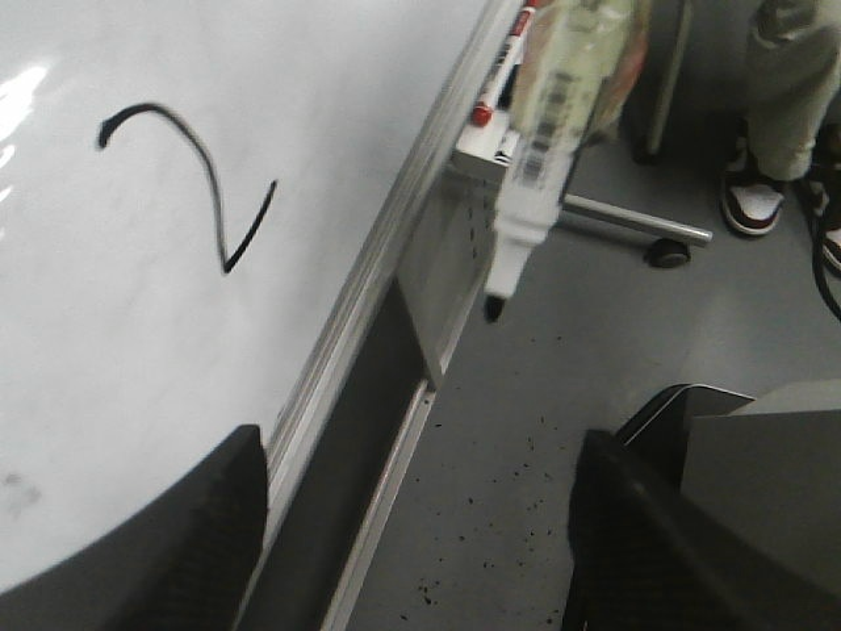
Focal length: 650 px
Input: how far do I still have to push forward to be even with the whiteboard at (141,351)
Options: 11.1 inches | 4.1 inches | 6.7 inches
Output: 4.1 inches
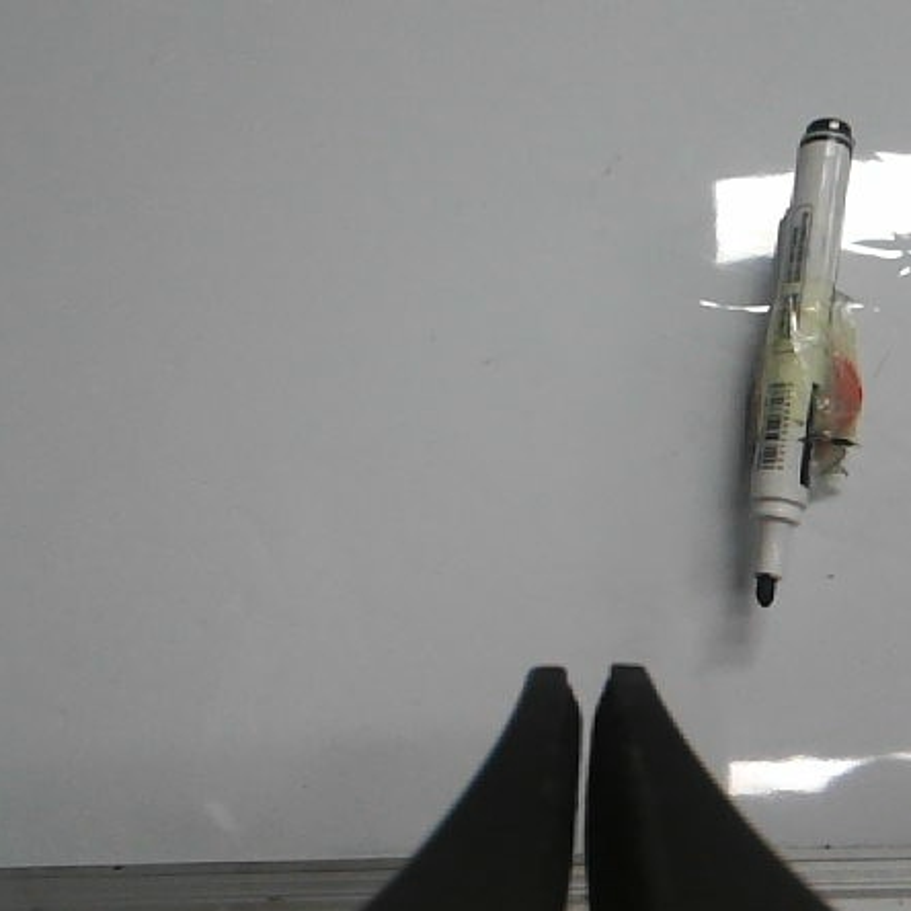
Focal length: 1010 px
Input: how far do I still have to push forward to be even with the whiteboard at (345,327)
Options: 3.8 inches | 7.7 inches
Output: 7.7 inches
